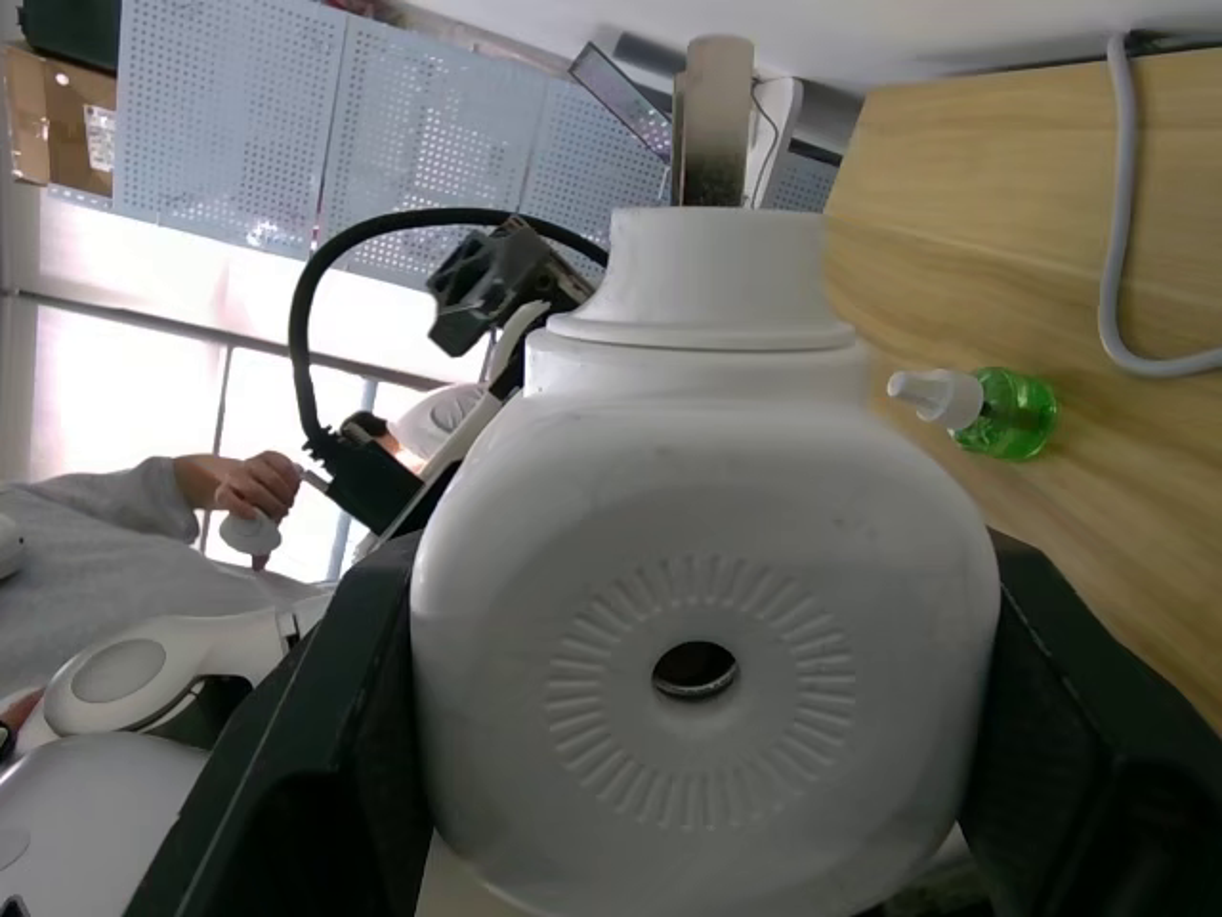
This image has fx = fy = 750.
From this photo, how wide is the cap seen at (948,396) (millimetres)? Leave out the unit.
25
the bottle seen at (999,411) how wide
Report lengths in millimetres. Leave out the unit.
37
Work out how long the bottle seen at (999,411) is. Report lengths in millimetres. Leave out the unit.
85
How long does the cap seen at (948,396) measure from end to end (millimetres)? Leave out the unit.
39
